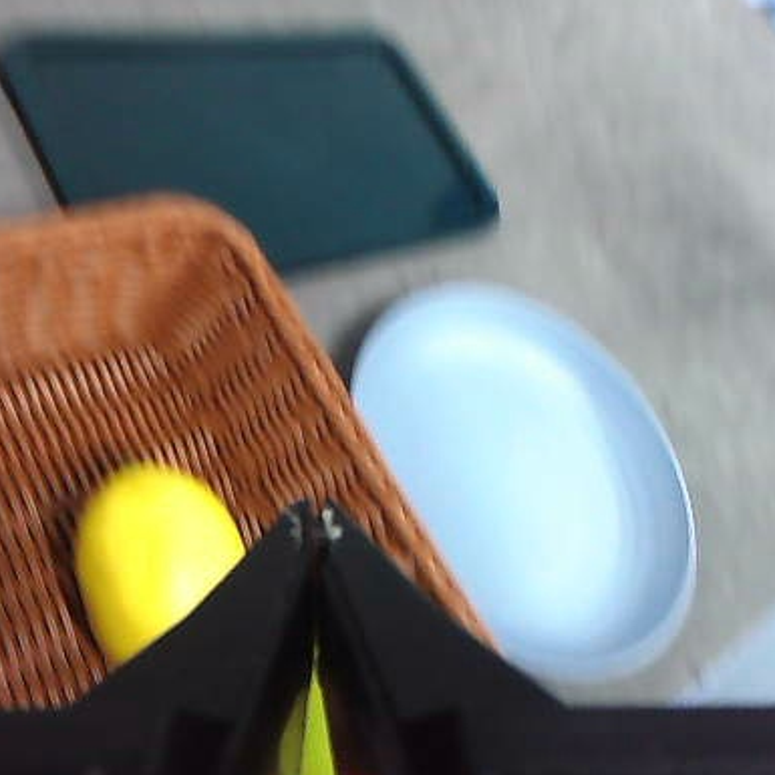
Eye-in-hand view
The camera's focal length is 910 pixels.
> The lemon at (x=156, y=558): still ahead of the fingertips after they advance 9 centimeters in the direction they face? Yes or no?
Yes
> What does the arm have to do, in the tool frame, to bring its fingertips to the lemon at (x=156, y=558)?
Left by 5.1 centimeters / down by 9.5 centimeters / forward by 13.7 centimeters
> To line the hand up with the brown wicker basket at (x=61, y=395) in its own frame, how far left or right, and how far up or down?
Left by 10.1 centimeters / down by 7.4 centimeters
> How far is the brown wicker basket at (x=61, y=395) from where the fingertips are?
Approx. 25.3 centimeters
